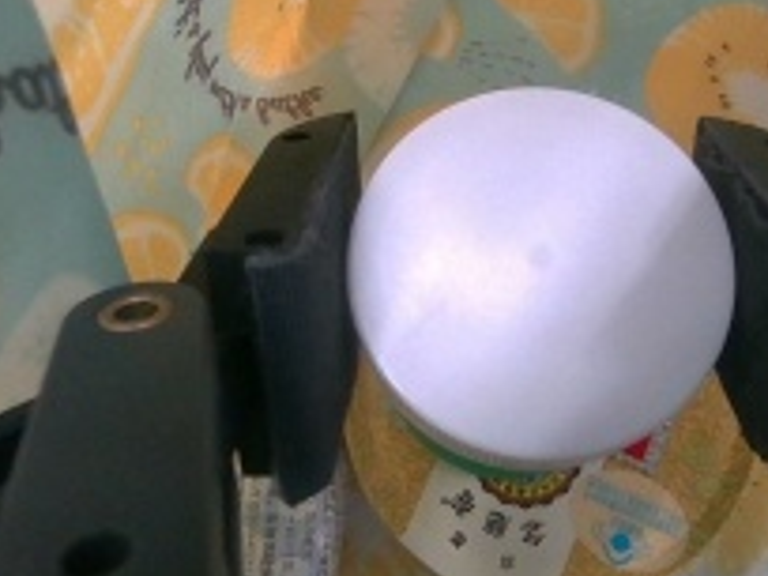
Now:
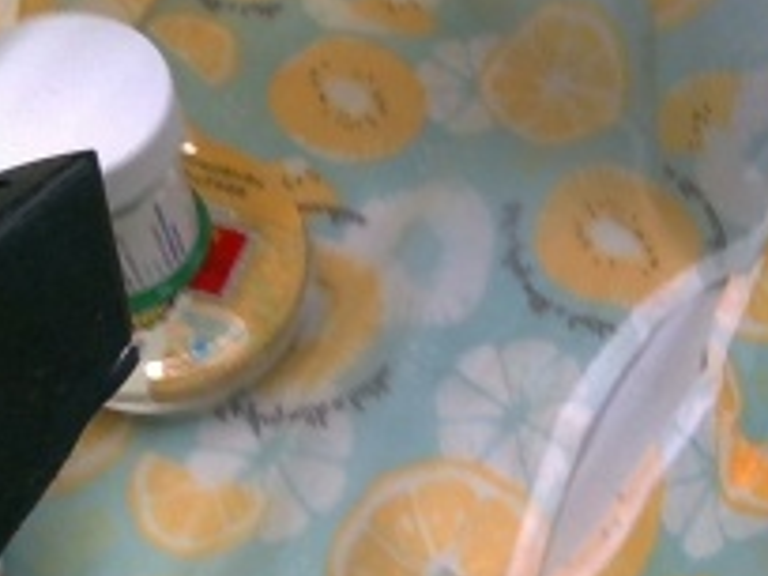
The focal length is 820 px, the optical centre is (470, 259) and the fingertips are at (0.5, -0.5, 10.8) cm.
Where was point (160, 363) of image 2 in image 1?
[565, 561]
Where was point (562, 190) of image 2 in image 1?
out of view
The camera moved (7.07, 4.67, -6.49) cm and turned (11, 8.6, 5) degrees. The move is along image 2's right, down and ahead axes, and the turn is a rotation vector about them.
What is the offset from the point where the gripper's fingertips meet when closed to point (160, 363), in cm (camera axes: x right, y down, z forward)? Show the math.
Match in image 1: (565, 561)
Lens distortion: small
Without the rotation = (565, 561) rotated by (-11, -8.6, -5) degrees = (480, 747)
Parallax in y = 747 − 363 = 384 px
Pixels from centre = 747 − 259 = 488 px
Depth = (focal length × move down − pixels from centre × move ahead) ÷ parallax = (820 × 4.67 − 488 × (-6.49)) ÷ 384 = (3829.4 − (-3167.12)) ÷ 384 = 6996.52 ÷ 384 = 18.2 cm
Right of the camera = (x − centre x) × depth ÷ focal length = (160 − 470) × 18.2 ÷ 820 = -6.9 cm
Down from the camera = (y − centre y) × depth ÷ focal length = (363 − 259) × 18.2 ÷ 820 = 2.3 cm
From the fingertips = (right, down, depth) − fingertips = (-6.9, 2.3, 18.2) − (0.5, -0.5, 10.8) = (-7.4, 2.8, 7.4) cm
Between the fingers? no
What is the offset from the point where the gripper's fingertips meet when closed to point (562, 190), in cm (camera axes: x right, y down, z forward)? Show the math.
Match in image 1: out of view, so can't triangulate
Depth by eye ≈ 24.1 cm
Right of the camera = (x − centre x) × depth ÷ focal length = (562 − 470) × 24.1 ÷ 820 = 2.7 cm
Down from the camera = (y − centre y) × depth ÷ focal length = (190 − 259) × 24.1 ÷ 820 = -2.0 cm
From the fingertips = (right, down, depth) − fingertips = (2.7, -2.0, 24.1) − (0.5, -0.5, 10.8) = (2.2, -1.5, 13.3) cm
Between the fingers? no
